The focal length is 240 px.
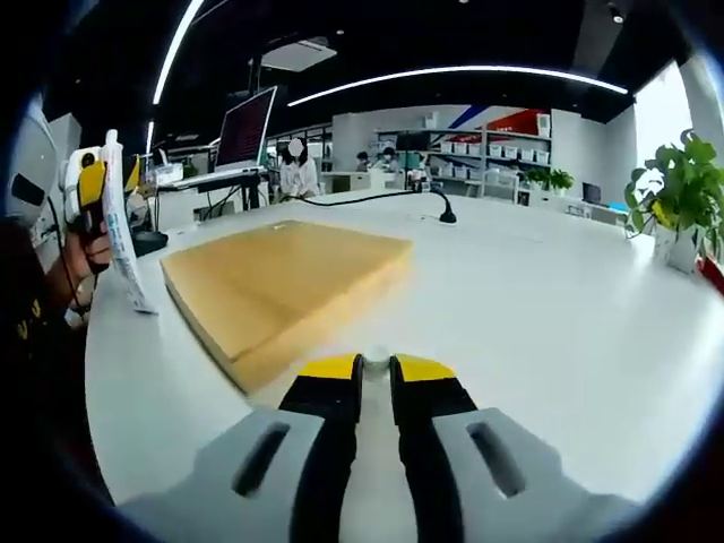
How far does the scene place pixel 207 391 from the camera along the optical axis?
0.326ft

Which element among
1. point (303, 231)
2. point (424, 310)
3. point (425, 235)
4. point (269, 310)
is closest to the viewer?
point (269, 310)

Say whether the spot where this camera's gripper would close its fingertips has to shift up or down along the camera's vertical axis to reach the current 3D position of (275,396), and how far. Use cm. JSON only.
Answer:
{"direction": "down", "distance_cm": 2.3}

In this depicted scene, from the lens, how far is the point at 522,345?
141 mm

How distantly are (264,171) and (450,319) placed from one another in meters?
0.625

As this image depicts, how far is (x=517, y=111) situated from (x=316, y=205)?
5.301 metres

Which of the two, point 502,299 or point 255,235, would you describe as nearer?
point 502,299

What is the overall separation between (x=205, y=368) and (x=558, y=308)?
0.990ft

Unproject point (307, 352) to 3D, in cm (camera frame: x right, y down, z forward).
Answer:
(-4.2, 6.4, 14.4)

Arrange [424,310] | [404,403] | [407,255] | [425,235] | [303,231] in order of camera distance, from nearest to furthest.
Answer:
[404,403] → [424,310] → [407,255] → [303,231] → [425,235]

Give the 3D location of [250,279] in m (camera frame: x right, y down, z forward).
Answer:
(-0.100, 0.021, 0.179)

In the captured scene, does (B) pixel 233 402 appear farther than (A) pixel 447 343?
No

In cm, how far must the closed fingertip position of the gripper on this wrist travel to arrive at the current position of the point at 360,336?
3.9

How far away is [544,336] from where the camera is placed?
0.145 meters

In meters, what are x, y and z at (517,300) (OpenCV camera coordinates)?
(0.143, 0.045, 0.199)

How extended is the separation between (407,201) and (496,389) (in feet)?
2.387

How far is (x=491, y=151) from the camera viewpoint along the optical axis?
4.249m

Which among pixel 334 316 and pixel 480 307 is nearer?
pixel 334 316

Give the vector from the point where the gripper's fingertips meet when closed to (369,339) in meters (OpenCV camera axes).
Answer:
(-0.013, 0.004, 0.031)

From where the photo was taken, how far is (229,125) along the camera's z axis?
66.9cm

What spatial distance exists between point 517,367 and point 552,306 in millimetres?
106

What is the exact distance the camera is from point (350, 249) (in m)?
0.248

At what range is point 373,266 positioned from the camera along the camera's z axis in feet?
0.670

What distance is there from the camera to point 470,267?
275 mm

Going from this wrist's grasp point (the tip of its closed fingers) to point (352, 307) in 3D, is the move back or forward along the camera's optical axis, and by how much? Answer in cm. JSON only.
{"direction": "forward", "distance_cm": 5.1}

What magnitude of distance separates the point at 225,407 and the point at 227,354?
0.109 feet

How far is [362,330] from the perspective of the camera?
0.553 ft
